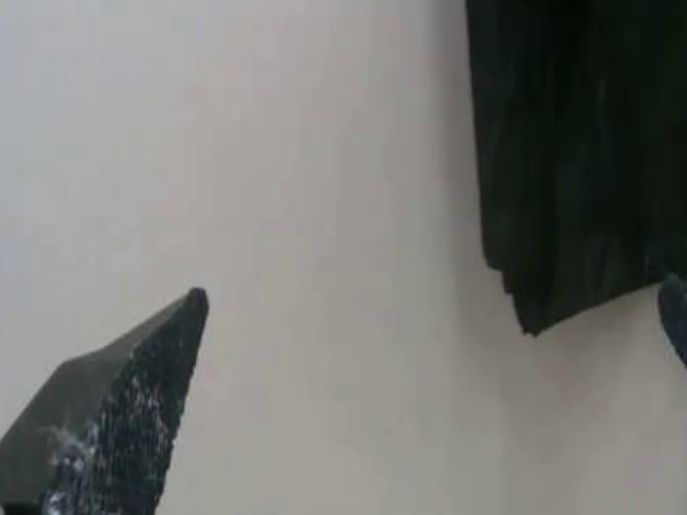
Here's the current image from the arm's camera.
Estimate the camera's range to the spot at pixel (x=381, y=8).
Around 38.1 centimetres

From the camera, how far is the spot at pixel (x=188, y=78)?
Around 39.0 centimetres

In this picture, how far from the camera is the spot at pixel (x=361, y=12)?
Around 38.1 centimetres

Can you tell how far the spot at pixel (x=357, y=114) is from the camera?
Around 39.4 centimetres

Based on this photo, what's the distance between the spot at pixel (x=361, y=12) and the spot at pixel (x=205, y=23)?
Around 10.7 centimetres

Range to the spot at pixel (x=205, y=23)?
Around 38.4 centimetres

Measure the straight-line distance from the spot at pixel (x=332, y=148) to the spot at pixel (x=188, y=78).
Around 10.5 centimetres

